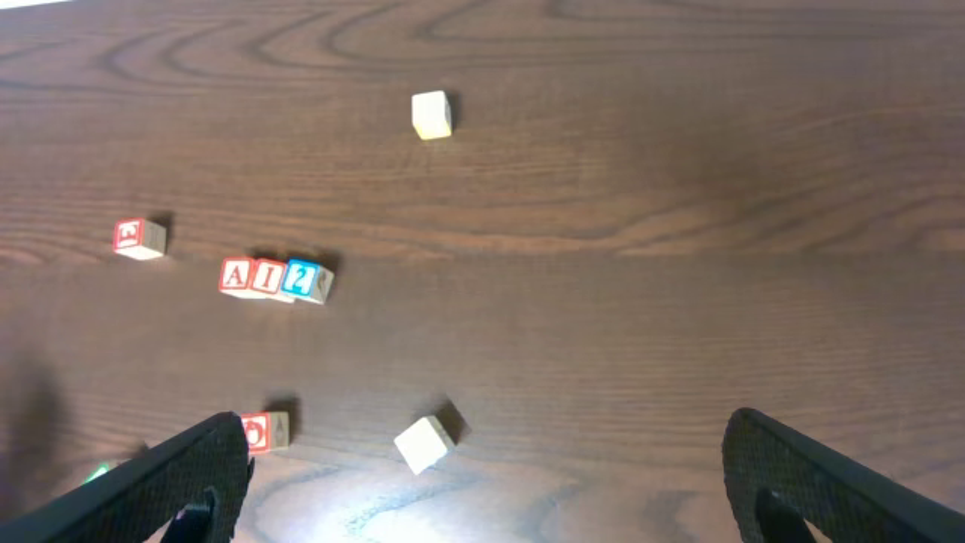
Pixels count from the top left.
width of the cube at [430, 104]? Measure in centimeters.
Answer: It measures about 3.6 cm.
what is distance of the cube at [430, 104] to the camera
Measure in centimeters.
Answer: About 44.5 cm from the camera.
